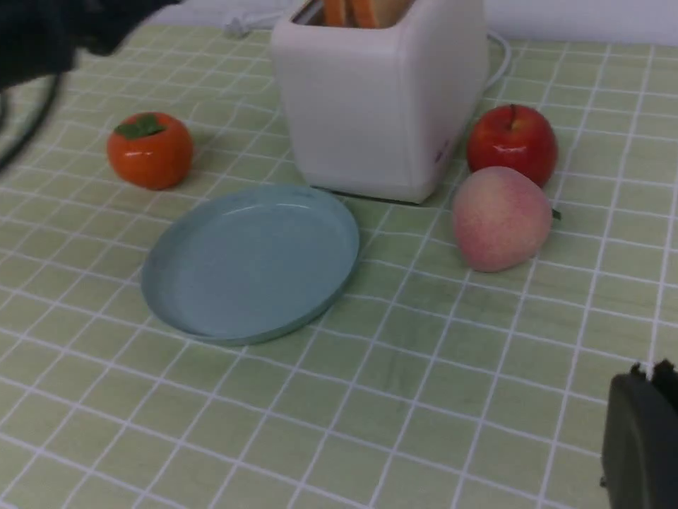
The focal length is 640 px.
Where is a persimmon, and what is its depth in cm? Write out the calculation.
Location: (150, 142)
Edge pixels: (150, 112), (150, 189)
Apparent size = 189 - 112 = 77 px
Real size ≈ 8.0 cm
Distance from the camera = focal length · real size / apparent size = 640 · 8.0 / 77 = 66.5 cm
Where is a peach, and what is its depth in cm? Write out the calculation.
Location: (502, 207)
Edge pixels: (482, 169), (519, 264)
Apparent size = √((519 - 482)² + (264 - 169)²) = 102 px
Real size ≈ 8.0 cm
Distance from the camera = focal length · real size / apparent size = 640 · 8.0 / 102 = 50.2 cm
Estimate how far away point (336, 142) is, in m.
0.55
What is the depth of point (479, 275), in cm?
52.7
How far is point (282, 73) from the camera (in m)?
0.52
